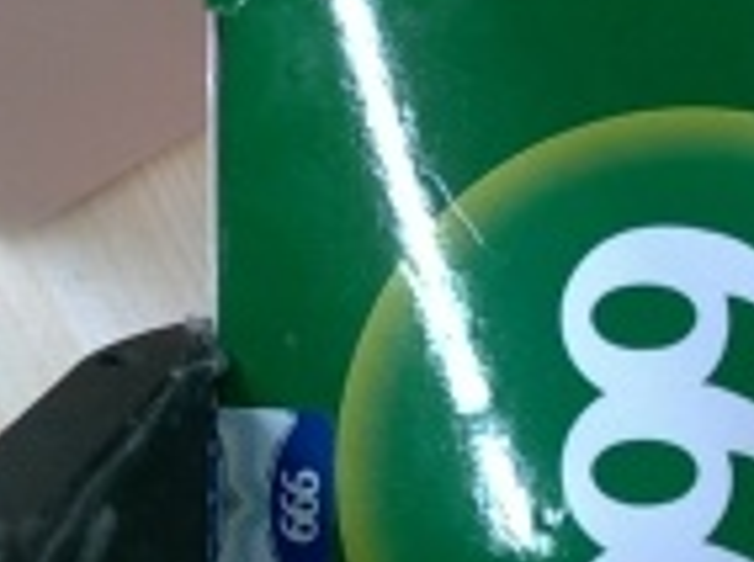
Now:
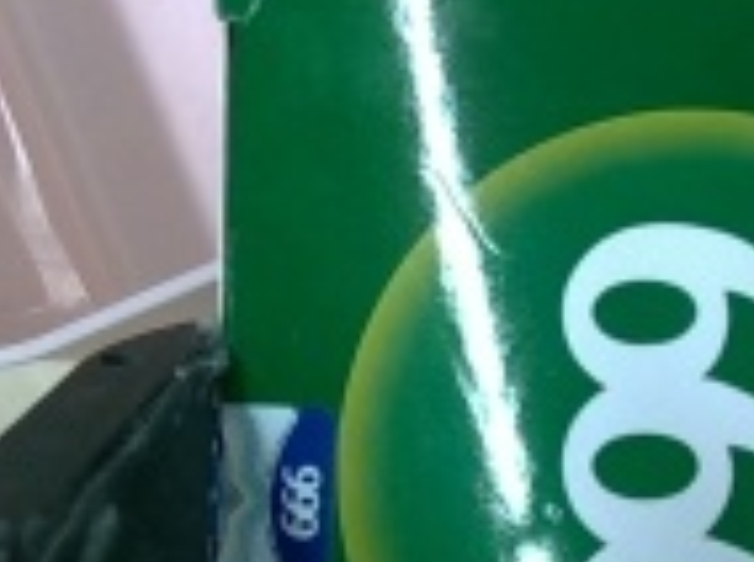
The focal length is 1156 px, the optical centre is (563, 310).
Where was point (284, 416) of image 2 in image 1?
moved
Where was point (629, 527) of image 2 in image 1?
moved
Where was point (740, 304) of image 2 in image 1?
moved
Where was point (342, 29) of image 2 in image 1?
moved
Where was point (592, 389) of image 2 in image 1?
moved
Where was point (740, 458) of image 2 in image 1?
moved
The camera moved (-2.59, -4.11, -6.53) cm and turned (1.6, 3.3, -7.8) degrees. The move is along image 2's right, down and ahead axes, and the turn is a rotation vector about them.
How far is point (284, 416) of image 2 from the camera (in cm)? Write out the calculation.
Same point in image 1: it moved, so can't triangulate
Estimated depth ~ 8.7 cm
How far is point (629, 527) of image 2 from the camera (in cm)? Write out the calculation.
Same point in image 1: it moved, so can't triangulate
Estimated depth ~ 8.4 cm
